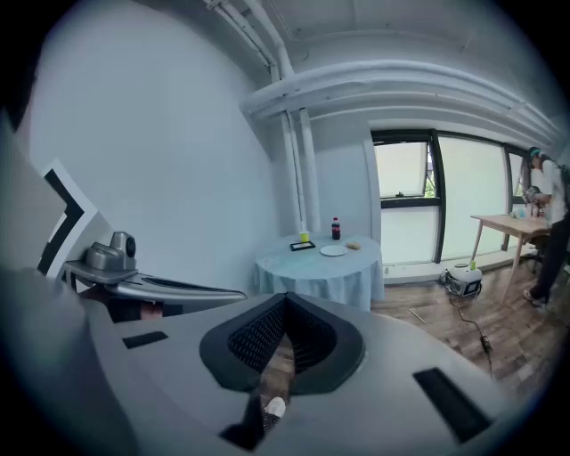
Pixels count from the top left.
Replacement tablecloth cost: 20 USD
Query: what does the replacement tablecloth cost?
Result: The replacement tablecloth costs 20 USD.
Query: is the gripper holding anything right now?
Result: No, the gripper doesn't appear to be holding anything.
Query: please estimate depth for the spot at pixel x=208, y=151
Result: Roughly 72.6 centimeters
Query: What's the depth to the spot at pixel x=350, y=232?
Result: Roughly 134.2 centimeters
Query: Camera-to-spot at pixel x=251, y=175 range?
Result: Roughly 113.7 centimeters
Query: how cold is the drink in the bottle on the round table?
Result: Can't tell the drink's temperature from a photo.
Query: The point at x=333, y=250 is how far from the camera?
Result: Roughly 73.2 centimeters
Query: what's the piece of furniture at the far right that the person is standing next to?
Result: a wooden table
